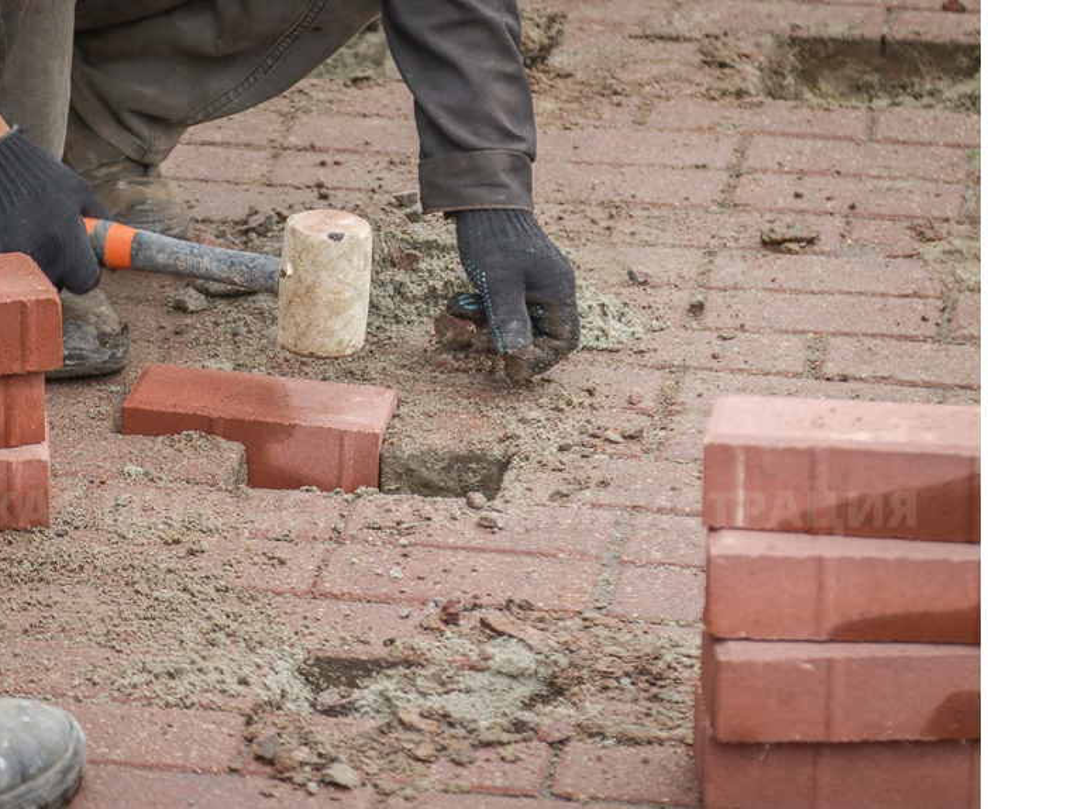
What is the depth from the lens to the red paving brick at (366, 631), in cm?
503.9
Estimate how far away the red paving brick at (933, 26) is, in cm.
1076.6
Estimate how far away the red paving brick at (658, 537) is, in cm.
557.0
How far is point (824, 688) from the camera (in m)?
3.84
